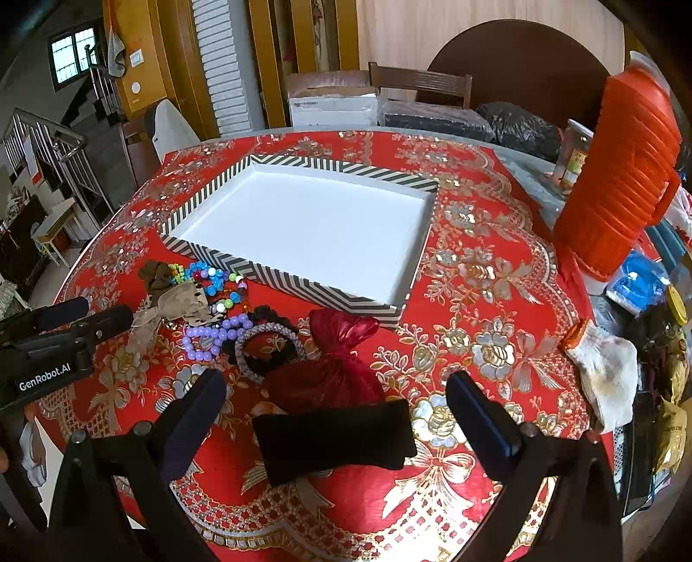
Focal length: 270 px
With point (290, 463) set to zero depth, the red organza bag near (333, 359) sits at 44 mm.
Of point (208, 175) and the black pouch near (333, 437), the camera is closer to the black pouch near (333, 437).
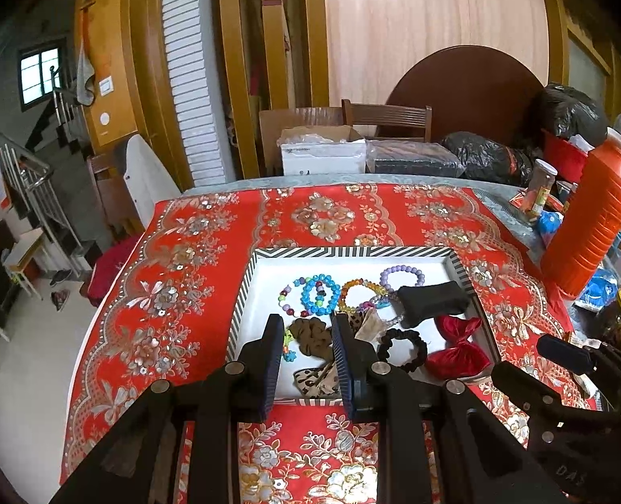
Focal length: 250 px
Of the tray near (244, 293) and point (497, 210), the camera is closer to the tray near (244, 293).
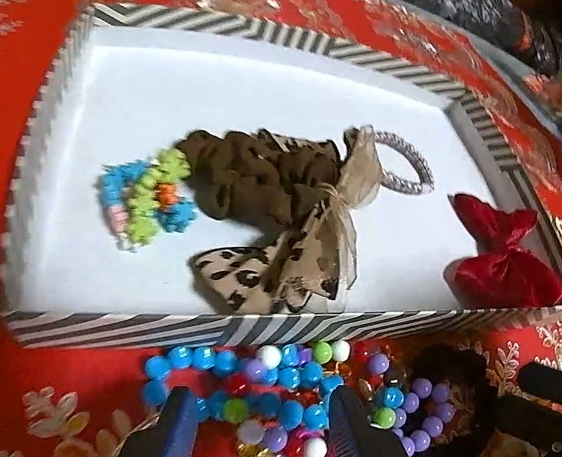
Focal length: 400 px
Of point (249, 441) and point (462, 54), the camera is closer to point (249, 441).
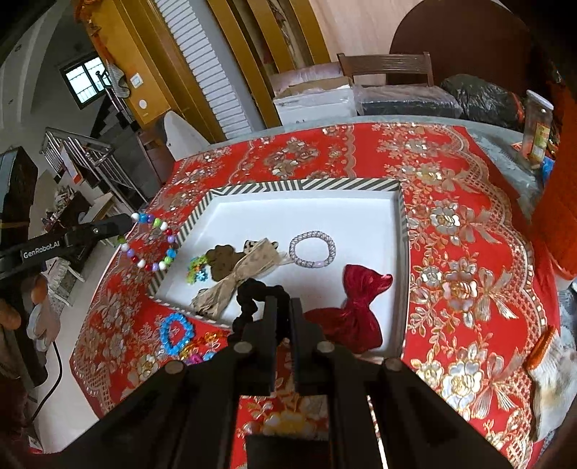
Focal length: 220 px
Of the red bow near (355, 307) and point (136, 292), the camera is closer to the red bow near (355, 307).
